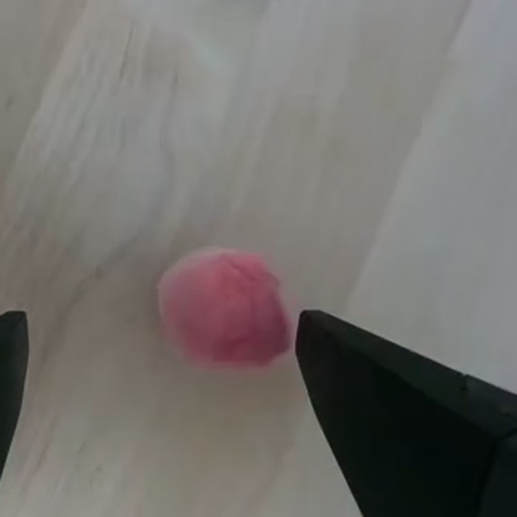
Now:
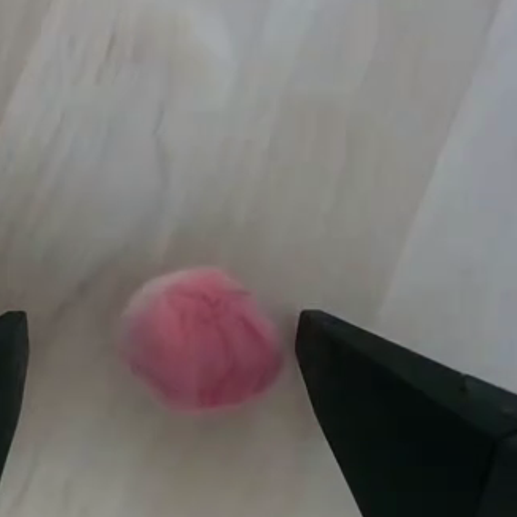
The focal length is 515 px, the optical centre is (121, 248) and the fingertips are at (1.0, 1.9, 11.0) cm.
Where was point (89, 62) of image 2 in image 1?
[106, 76]
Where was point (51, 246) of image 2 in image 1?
[73, 236]
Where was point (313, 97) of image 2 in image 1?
[296, 106]
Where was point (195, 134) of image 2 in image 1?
[198, 136]
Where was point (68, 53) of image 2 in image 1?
[88, 68]
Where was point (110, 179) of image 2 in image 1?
[124, 177]
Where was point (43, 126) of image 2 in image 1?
[66, 132]
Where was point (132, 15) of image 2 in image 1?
[143, 36]
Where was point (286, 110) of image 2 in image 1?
[273, 116]
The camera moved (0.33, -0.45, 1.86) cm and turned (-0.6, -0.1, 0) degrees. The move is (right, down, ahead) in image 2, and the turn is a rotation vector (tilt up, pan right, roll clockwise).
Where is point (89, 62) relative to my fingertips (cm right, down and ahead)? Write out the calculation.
Match in image 1: (106, 76)
Lens distortion: small
Corrected for the turn = (106, 76) rotated by (0.6, 0.1, 0) degrees = (107, 70)
Parallax in x = 107 - 89 = 18 px
Pixels from centre = 107 - 121 = -14 px
Depth = (focal length · move right - pixels from centre · move ahead) / parallax = (515 · 0.33 - (-14) · 1.86) / 18 = (169.95 - (-26.04)) / 18 = 195.99 / 18 = 10.9 cm
Right of the camera = (x - centre x) · depth / focal length = (89 - 121) · 10.9 / 515 = -0.7 cm
Down from the camera = (y - centre y) · depth / focal length = (62 - 248) · 10.9 / 515 = -3.9 cm
Offset = (right, down, depth) - fingertips = (-0.7, -3.9, 10.9) - (1.0, 1.9, 11.0) = (-1.7, -5.8, -0.1) cm
Would the fingertips close on that exact spot? no
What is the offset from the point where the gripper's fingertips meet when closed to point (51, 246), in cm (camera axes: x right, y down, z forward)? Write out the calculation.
Match in image 1: (73, 236)
Lens distortion: small
Corrected for the turn = (73, 236) rotated by (0.6, 0.1, 0) degrees = (74, 231)
Parallax in x = 74 - 51 = 23 px
Pixels from centre = 74 - 121 = -47 px
Depth = (focal length · move right - pixels from centre · move ahead) / parallax = (515 · 0.33 - (-47) · 1.86) / 23 = (169.95 - (-87.42)) / 23 = 257.37 / 23 = 11.2 cm
Right of the camera = (x - centre x) · depth / focal length = (51 - 121) · 11.2 / 515 = -1.5 cm
Down from the camera = (y - centre y) · depth / focal length = (246 - 248) · 11.2 / 515 = 0.0 cm
Offset = (right, down, depth) - fingertips = (-1.5, 0.0, 11.2) - (1.0, 1.9, 11.0) = (-2.5, -1.9, 0.2) cm
Would the fingertips close on that exact spot? maybe
